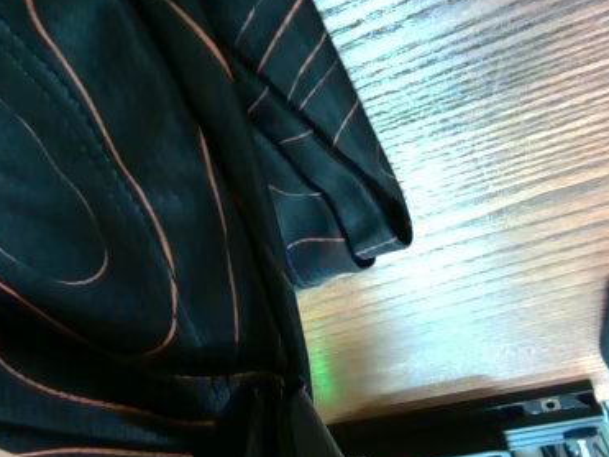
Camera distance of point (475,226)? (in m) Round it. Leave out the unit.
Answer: 0.16
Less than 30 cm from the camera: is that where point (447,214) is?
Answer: Yes.
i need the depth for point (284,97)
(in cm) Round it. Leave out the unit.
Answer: 10
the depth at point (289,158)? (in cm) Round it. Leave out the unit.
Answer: 12
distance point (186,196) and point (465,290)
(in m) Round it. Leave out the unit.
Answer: 0.12
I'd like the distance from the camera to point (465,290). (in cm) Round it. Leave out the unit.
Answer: 19
